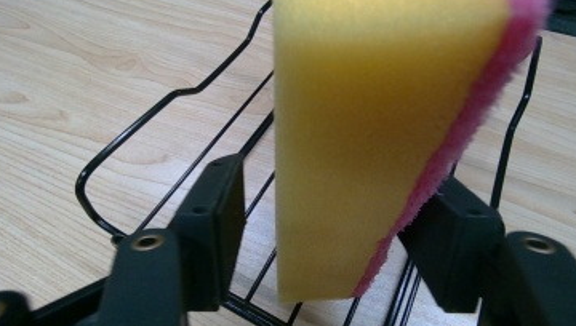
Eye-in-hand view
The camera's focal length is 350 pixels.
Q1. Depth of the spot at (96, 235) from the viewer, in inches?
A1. 6.9 inches from the camera.

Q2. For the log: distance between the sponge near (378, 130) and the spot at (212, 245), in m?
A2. It comes to 0.045 metres.

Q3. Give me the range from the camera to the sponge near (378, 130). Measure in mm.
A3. 49 millimetres or so.

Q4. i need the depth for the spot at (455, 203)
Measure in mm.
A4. 78 millimetres from the camera.

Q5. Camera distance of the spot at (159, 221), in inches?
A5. Roughly 7.1 inches.

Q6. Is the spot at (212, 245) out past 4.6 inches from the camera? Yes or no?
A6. no

